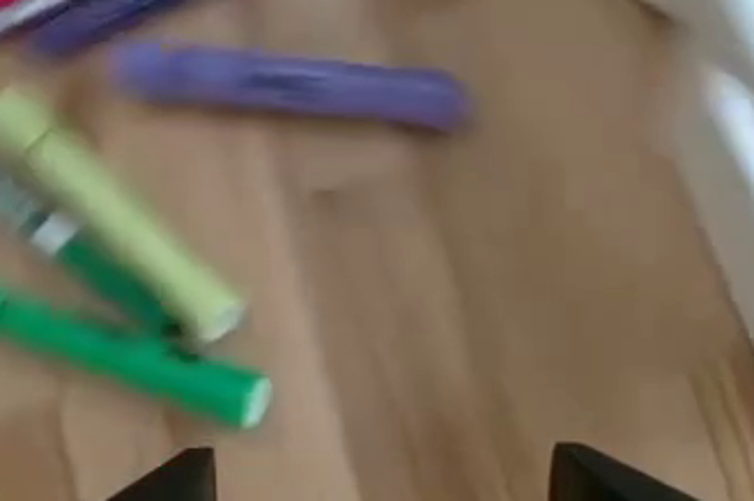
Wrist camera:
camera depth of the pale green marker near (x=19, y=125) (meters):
0.258
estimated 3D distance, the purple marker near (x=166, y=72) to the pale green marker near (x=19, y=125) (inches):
2.2
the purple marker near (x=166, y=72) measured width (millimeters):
17
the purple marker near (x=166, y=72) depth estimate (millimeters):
248
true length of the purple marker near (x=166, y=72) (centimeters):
11.8
